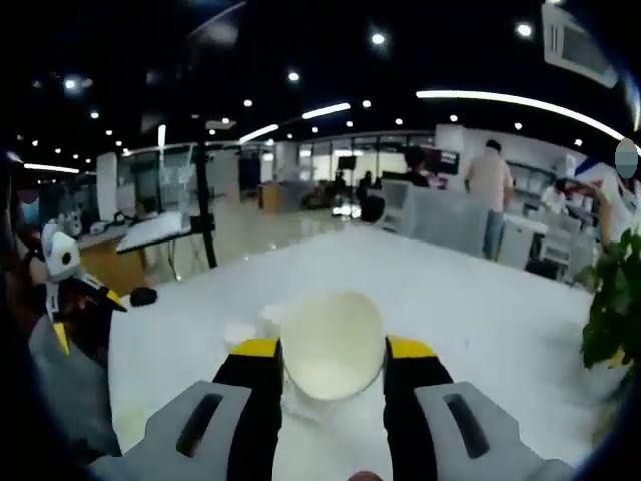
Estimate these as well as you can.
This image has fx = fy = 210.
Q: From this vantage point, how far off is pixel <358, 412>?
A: 22.6 centimeters
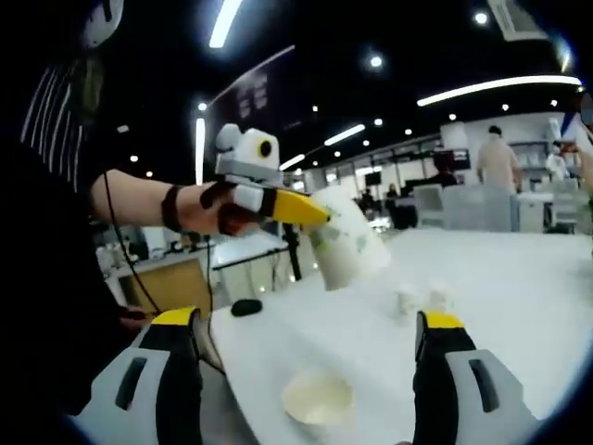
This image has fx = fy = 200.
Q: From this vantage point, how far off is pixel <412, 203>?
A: 398.2 centimeters
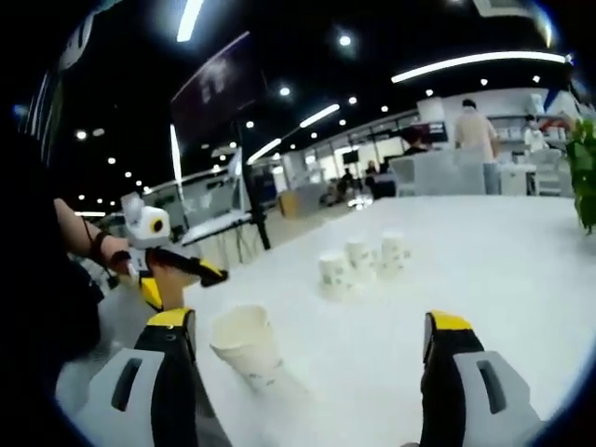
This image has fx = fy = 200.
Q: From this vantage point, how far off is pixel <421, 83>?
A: 298.5 centimeters
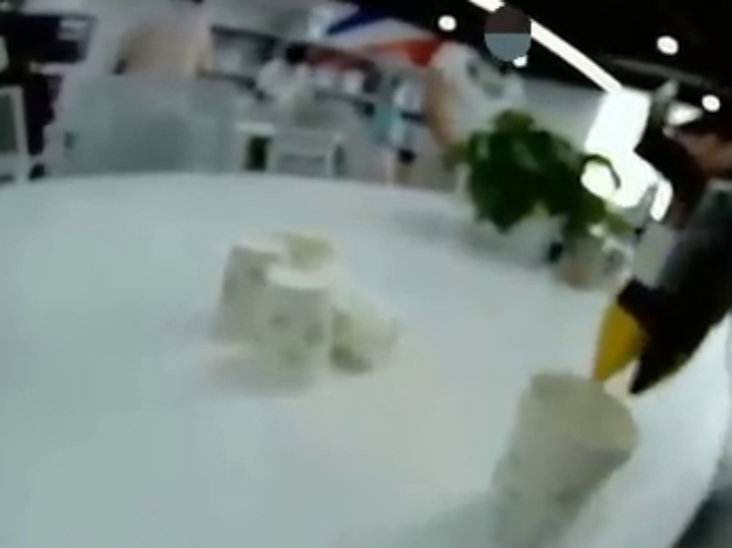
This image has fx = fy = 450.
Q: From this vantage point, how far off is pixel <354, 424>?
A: 31.3 centimeters
